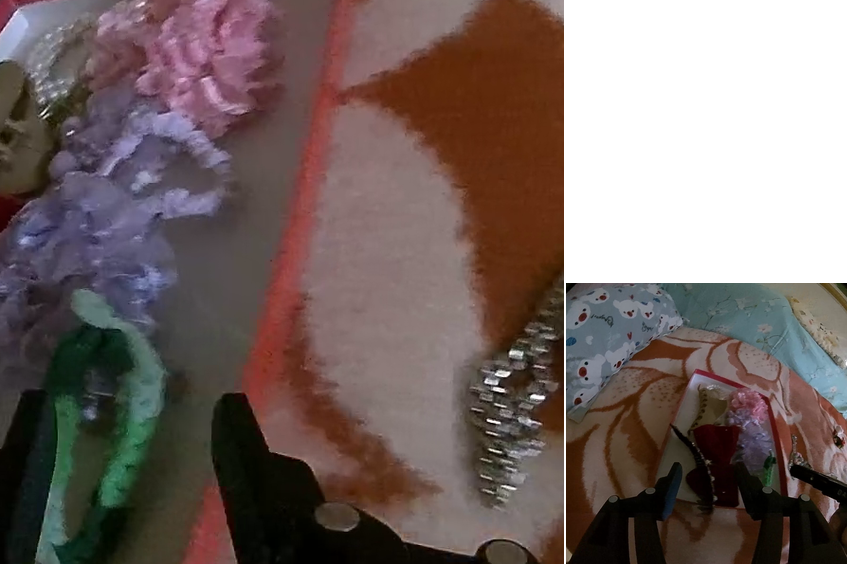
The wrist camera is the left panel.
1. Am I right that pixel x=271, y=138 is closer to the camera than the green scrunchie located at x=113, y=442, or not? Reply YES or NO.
NO
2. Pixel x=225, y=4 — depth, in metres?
Looks like 0.211 m.
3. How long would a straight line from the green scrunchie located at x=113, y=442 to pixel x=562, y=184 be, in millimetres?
Best guess: 176 mm.
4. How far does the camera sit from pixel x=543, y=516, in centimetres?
Its depth is about 14.9 cm.
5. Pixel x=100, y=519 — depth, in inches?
Close to 6.1 in.
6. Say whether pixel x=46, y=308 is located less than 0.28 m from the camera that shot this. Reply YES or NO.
YES
